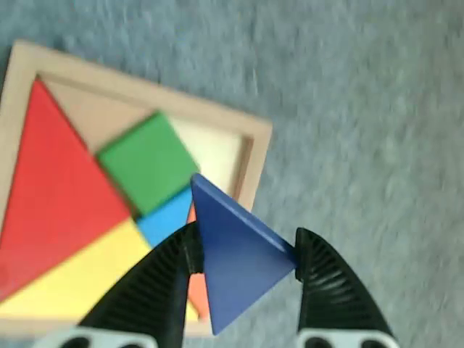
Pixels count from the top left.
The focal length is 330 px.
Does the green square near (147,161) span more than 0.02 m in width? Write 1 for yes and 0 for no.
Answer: 1
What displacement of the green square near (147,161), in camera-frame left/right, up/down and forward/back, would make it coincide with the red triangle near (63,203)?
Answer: 0.032 m to the left, 0.019 m down and 0.014 m back
